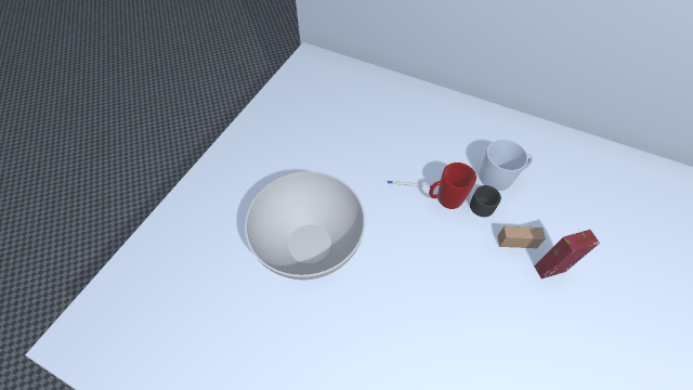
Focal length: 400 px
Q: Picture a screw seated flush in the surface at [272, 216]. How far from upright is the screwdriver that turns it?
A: Approximately 54 deg
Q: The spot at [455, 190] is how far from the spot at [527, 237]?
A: Approximately 19.4 cm
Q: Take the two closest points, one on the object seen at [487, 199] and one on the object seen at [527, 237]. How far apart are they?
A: Approximately 5.5 cm
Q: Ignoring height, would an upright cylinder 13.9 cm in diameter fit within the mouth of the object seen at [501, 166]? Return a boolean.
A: False
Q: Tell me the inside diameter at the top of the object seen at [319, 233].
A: Approximately 24.9 cm
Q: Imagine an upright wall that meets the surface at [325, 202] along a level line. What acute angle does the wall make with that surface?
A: Approximately 38 deg
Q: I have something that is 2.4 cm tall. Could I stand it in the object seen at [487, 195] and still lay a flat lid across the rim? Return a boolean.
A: True
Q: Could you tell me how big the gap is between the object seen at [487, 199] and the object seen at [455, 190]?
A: Approximately 1.2 cm
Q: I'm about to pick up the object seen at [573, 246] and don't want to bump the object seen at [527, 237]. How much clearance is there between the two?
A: Approximately 3.8 cm
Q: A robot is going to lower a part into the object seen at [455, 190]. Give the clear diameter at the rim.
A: Approximately 6.9 cm
